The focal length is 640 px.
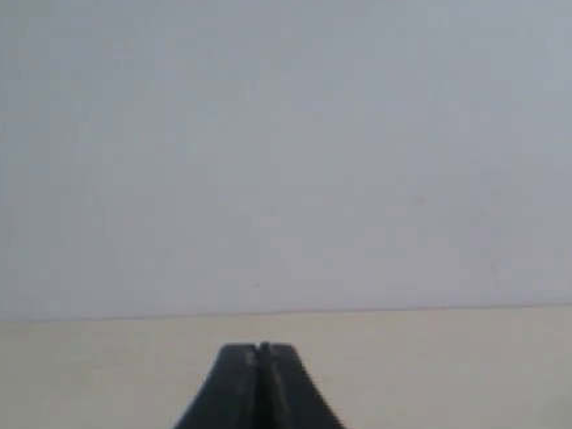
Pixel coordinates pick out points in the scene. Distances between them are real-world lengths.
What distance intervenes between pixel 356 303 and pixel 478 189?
6.82 inches

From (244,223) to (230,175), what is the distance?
5.4cm

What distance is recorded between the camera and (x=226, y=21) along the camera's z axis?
1.956 ft

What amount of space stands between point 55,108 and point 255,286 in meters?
0.271

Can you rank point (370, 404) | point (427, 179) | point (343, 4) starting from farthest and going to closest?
point (427, 179), point (343, 4), point (370, 404)

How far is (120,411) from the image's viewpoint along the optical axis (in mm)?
534

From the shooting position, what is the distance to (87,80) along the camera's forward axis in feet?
2.001

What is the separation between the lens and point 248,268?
683mm

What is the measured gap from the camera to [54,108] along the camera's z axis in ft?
2.028

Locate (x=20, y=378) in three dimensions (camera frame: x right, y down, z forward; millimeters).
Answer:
(-245, 151, 589)

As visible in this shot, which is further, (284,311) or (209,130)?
(284,311)

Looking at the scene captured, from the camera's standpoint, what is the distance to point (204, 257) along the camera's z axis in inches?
26.68

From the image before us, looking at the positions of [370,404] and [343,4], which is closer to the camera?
[370,404]

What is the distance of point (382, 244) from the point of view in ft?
2.225

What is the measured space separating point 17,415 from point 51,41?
1.099 feet

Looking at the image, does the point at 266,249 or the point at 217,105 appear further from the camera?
the point at 266,249

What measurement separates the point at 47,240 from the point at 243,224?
20.5 centimetres

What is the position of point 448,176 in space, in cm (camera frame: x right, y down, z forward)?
(16.2, -3.8, 65.5)

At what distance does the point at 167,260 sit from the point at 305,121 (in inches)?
8.11

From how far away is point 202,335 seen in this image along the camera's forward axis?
2.158ft

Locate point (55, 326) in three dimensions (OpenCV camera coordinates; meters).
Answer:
(-0.250, 0.121, 0.693)

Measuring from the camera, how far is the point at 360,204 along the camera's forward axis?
0.663 m

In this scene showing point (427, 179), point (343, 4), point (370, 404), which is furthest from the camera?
point (427, 179)
